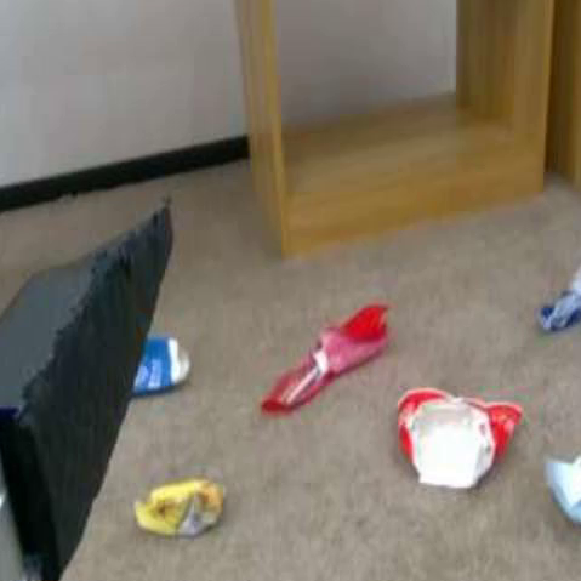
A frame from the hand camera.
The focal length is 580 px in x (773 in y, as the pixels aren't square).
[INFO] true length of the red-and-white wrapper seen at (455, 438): 127 mm.
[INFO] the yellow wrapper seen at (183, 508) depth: 669 mm.
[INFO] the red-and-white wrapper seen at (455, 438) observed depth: 693 mm.
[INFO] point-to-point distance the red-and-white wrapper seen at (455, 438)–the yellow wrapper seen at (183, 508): 324 mm.
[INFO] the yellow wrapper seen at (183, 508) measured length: 103 mm.
